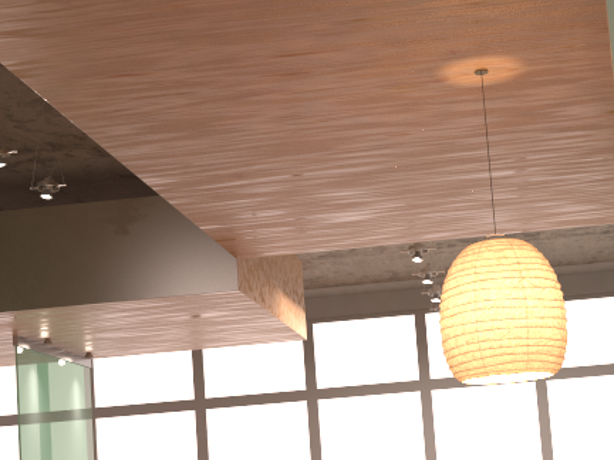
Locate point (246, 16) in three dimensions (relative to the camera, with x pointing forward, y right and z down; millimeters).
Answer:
(3674, -166, -603)

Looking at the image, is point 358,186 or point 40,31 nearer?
point 40,31

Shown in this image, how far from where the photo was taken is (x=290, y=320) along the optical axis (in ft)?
27.5

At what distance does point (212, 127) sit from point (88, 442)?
4.88 m

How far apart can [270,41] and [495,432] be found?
296 inches

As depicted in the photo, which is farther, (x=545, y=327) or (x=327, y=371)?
(x=327, y=371)

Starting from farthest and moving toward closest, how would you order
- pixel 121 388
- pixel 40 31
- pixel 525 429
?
1. pixel 121 388
2. pixel 525 429
3. pixel 40 31

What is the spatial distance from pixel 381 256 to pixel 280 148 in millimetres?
5236

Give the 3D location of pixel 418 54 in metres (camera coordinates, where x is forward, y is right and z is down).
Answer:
(4.03, 0.36, -0.55)

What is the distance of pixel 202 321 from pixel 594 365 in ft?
14.2

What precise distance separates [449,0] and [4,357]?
19.6 feet

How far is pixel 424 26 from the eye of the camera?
380 centimetres

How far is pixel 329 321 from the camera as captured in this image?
11265 millimetres

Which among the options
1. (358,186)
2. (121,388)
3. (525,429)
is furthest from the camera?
(121,388)

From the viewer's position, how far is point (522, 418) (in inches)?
425

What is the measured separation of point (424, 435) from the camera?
10.9m

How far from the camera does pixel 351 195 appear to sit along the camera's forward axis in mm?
5717

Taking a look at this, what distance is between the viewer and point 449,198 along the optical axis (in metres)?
5.87

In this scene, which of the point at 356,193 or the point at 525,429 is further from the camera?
the point at 525,429

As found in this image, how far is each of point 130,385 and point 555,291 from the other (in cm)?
801

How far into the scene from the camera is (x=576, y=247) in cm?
1025

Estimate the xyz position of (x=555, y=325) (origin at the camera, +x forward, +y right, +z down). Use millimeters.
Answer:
(3869, 775, 298)

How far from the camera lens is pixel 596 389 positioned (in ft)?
35.2
